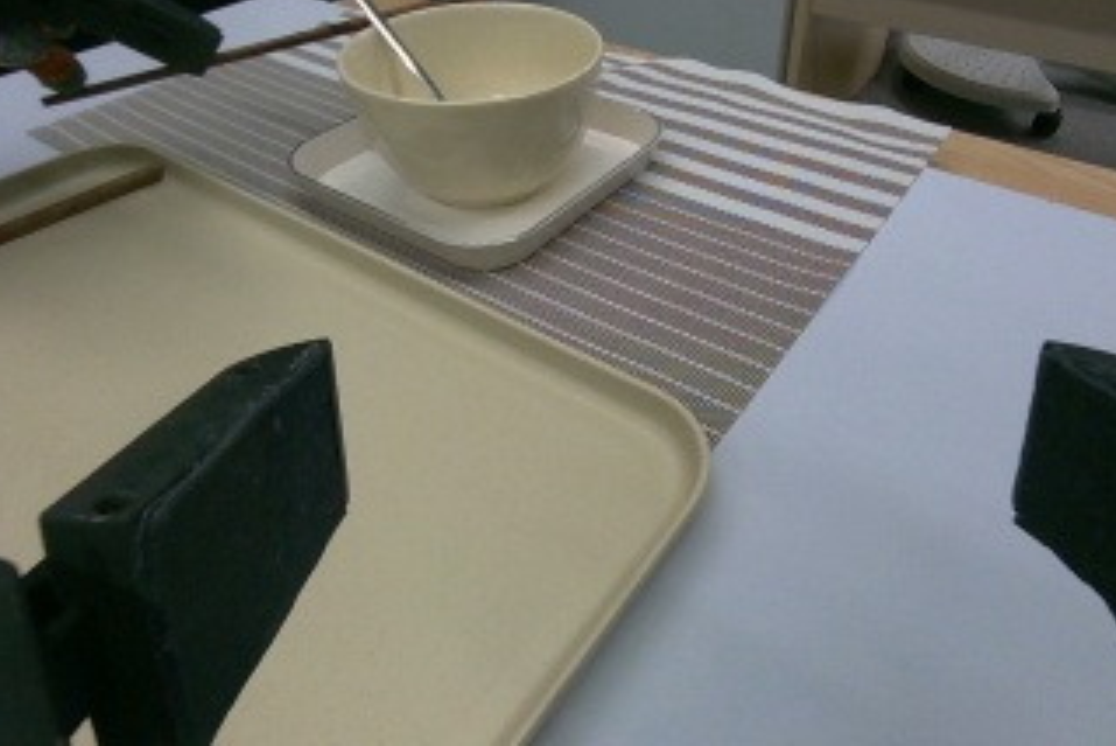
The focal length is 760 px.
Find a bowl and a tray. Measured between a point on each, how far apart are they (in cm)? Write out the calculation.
Bowl: at (481, 145), depth ≈ 32.1 cm
Tray: at (526, 457), depth ≈ 25.0 cm
Difference in the image plane ≈ 12.2 cm
Depth difference = 32.1 - 25.0 = 7.1 cm
Distance = sqrt(difference in the image plane^2 + depth difference^2) = sqrt(12.2^2 + 7.1^2) = 14.1 cm
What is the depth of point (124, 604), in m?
0.058
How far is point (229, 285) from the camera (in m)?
0.321
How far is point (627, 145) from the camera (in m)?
0.408
